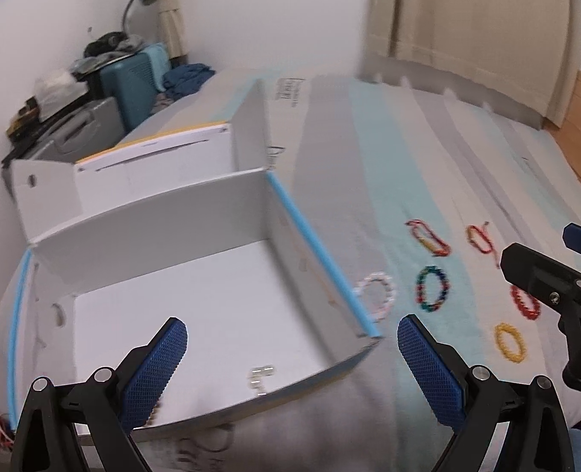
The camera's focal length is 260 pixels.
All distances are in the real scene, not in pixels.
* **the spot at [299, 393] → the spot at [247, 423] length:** 3 in
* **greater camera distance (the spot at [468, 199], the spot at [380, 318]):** the spot at [468, 199]
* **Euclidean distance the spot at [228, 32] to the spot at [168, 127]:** 26 in
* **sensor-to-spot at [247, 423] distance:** 9 in
